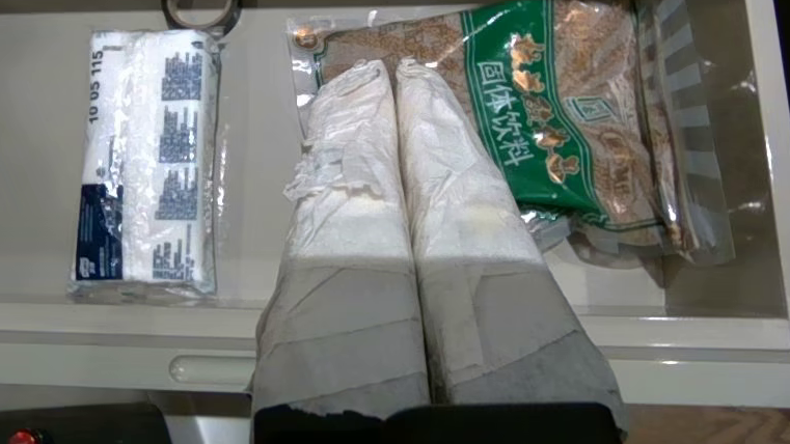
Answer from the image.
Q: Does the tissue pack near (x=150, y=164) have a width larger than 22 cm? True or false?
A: False
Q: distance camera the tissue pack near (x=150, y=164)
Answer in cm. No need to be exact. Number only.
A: 47
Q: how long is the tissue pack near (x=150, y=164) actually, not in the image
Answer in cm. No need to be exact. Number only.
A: 18
